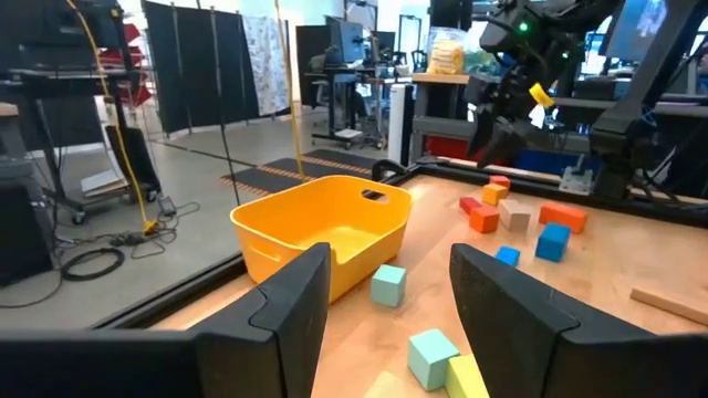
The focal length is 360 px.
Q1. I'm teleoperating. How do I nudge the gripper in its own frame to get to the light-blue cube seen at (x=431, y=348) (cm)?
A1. 4.9 centimetres to the right, 14.9 centimetres down, 13.0 centimetres forward

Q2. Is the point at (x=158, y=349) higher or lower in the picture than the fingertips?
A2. Lower

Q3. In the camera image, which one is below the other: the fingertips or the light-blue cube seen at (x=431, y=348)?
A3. The light-blue cube seen at (x=431, y=348)

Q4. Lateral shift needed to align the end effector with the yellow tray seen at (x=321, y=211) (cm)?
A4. 6.3 centimetres to the left

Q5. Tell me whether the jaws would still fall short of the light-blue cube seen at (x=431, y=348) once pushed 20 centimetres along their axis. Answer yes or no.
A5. No

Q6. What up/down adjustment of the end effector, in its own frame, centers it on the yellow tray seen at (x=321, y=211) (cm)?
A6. 13.3 centimetres down

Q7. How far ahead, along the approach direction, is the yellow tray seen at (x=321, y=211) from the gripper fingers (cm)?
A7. ~38.6 centimetres

